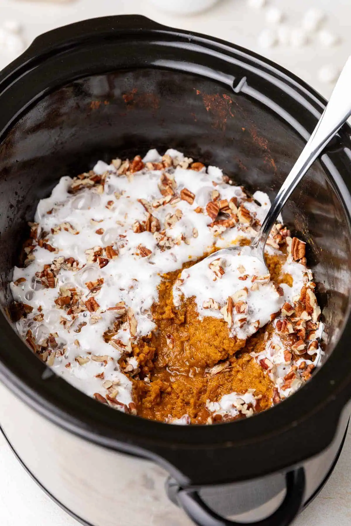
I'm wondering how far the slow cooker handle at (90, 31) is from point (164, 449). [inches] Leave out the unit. 12.5
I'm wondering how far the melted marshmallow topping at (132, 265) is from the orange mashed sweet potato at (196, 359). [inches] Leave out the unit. 3.4
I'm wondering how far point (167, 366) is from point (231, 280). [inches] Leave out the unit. 3.0
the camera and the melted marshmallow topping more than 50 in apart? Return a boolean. false
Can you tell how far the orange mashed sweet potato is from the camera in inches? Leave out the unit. 25.5
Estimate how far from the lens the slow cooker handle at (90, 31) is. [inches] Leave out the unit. 26.0
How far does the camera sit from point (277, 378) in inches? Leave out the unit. 25.0
